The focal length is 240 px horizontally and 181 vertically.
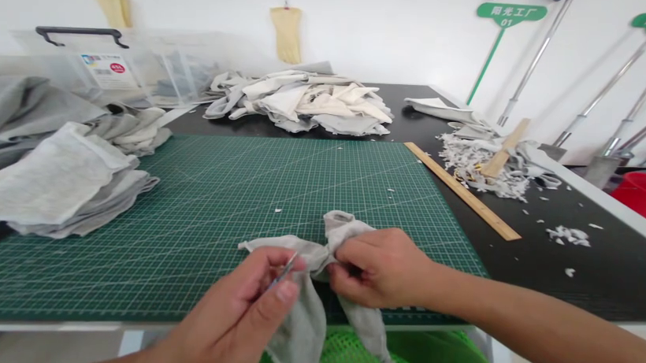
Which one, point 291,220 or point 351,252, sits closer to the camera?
point 351,252

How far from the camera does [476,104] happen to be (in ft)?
4.00

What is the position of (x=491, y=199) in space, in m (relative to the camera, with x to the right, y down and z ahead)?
(0.312, 0.044, 0.444)

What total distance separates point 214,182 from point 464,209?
1.460 ft

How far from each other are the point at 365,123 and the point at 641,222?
0.58m

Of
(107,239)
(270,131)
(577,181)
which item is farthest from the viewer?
(270,131)

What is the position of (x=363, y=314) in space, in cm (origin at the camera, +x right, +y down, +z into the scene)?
(4.1, 16.7, 27.4)

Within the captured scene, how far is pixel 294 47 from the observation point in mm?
1005

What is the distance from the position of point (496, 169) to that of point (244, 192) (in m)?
0.49

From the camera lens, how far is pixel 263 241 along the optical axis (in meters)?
0.34

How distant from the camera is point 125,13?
3.199 ft

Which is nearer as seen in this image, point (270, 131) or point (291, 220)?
point (291, 220)

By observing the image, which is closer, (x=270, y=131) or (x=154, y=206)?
(x=154, y=206)

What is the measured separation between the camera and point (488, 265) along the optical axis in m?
0.34

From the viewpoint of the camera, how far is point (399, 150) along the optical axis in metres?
0.57

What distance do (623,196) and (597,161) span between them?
1.336 ft

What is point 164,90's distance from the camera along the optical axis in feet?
2.90

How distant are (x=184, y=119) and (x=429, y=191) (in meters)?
0.99

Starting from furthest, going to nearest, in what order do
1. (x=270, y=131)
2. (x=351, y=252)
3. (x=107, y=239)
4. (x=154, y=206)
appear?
(x=270, y=131) > (x=154, y=206) > (x=107, y=239) > (x=351, y=252)

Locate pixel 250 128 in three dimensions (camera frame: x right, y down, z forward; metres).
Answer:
(-0.229, -0.221, 0.755)

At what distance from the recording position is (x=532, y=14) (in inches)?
32.88

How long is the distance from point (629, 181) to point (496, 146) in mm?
1765

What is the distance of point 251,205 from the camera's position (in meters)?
0.42
